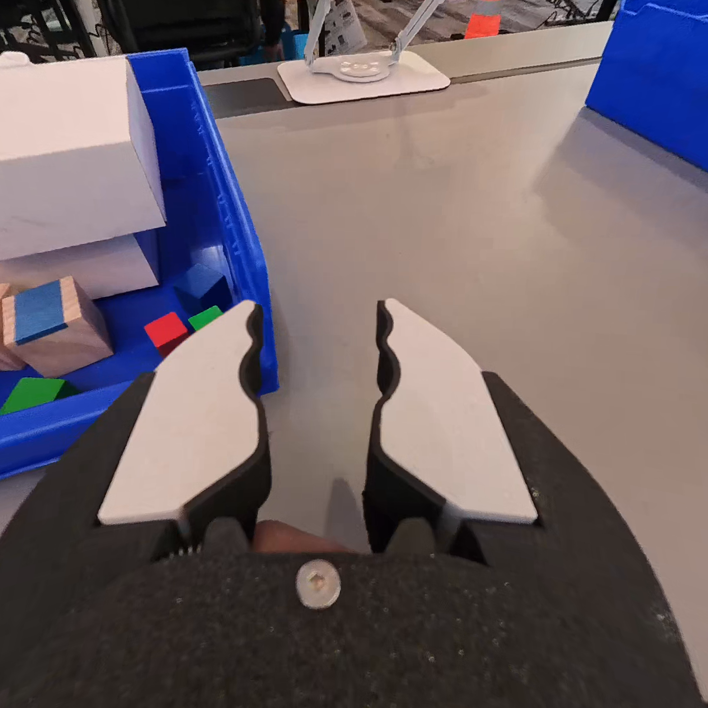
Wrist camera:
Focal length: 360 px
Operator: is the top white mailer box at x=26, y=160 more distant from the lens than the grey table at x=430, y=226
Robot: no
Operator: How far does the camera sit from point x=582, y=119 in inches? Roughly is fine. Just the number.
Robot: 18
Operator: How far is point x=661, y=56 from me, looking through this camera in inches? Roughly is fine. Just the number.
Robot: 15
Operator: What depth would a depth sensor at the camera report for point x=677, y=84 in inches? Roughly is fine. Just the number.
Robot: 15
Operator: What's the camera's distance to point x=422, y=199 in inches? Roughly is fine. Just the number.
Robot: 13
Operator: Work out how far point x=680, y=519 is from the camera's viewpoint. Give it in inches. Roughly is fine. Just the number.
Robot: 8
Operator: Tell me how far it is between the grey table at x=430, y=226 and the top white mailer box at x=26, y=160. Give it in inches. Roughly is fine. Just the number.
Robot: 11
